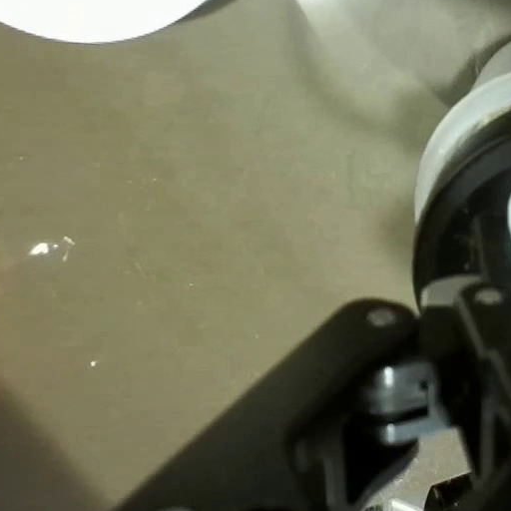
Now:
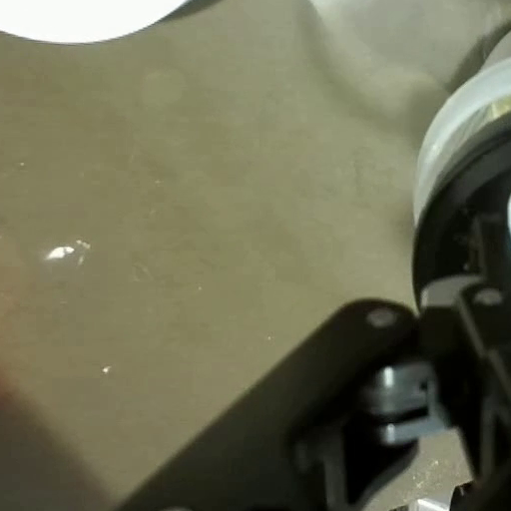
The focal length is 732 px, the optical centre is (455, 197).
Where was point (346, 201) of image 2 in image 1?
[339, 203]
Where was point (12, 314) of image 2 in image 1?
[2, 306]
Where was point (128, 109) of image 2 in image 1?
[129, 107]
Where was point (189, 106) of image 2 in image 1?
[189, 106]
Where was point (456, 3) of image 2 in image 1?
[452, 17]
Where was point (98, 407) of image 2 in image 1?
[83, 400]
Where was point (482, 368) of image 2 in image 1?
on the gripper
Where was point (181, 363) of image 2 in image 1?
[169, 358]
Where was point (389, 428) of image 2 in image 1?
on the gripper
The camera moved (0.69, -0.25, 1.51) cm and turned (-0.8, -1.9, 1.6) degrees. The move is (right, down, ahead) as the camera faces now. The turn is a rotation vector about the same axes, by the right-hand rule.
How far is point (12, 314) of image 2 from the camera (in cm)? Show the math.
Same point in image 1: (2, 306)
Lens distortion: small
Without the rotation = (2, 306) rotated by (0.8, 1.9, -1.6) degrees = (39, 306)
Disparity in x = 39 - 12 = 27 px
Pixels from centre = 39 - 455 = -416 px
Depth = (focal length × move right - pixels from centre × move ahead) / disparity = (732 × 0.69 - (-416) × 1.51) / 27 = (505.08 - (-628.16)) / 27 = 1133.24 / 27 = 42.0 cm
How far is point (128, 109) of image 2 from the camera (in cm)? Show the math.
Same point in image 1: (129, 107)
Lens distortion: small
Without the rotation = (129, 107) rotated by (0.8, 1.9, -1.6) degrees = (155, 107)
Disparity in x = 155 - 128 = 27 px
Pixels from centre = 155 - 455 = -300 px
Depth = (focal length × move right - pixels from centre × move ahead) / disparity = (732 × 0.69 - (-300) × 1.51) / 27 = (505.08 - (-453)) / 27 = 958.08 / 27 = 35.5 cm
